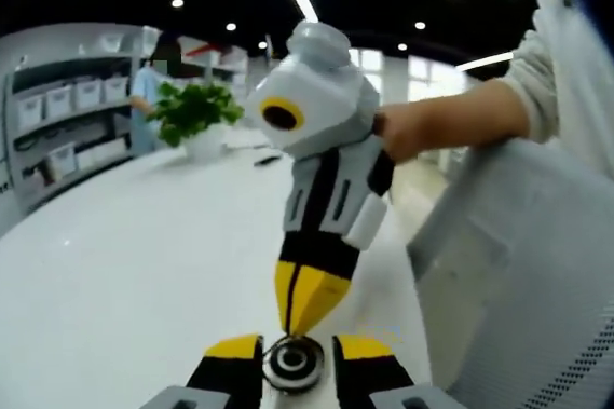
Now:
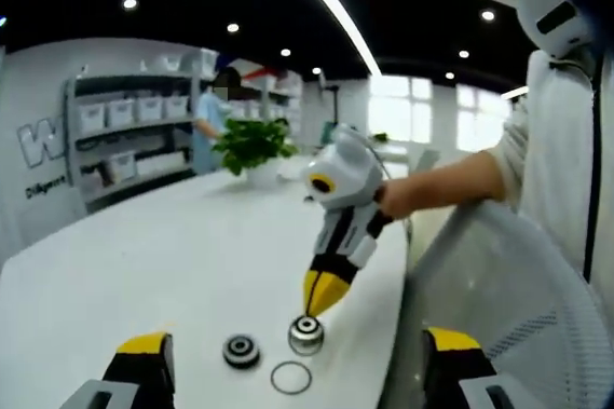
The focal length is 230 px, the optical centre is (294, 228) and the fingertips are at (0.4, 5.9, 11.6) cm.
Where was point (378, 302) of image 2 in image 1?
[382, 304]
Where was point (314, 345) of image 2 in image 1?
[310, 393]
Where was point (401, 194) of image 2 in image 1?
[407, 126]
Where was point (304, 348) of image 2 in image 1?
[295, 398]
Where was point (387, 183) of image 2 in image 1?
[386, 110]
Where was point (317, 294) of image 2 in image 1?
[300, 302]
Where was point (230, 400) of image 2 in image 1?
out of view
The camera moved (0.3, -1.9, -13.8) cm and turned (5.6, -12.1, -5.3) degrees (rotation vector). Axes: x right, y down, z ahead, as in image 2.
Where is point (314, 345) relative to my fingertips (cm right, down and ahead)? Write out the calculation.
Same point in image 1: (310, 393)
Lens distortion: too large to triangulate
Depth ≈ 24.5 cm
Right of the camera ≈ 2.4 cm
Down from the camera ≈ 13.8 cm
Offset = (right, down, depth) - fingertips = (2.4, 13.8, 24.5) - (0.4, 5.9, 11.6) = (2.0, 7.9, 12.9) cm
Between the fingers? no
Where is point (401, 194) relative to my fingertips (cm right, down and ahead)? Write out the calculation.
Same point in image 1: (407, 126)
Lens distortion: too large to triangulate
Depth ≈ 26.8 cm
Right of the camera ≈ 13.7 cm
Down from the camera ≈ -4.3 cm
Offset = (right, down, depth) - fingertips = (13.7, -4.3, 26.8) - (0.4, 5.9, 11.6) = (13.3, -10.2, 15.2) cm
Between the fingers? no
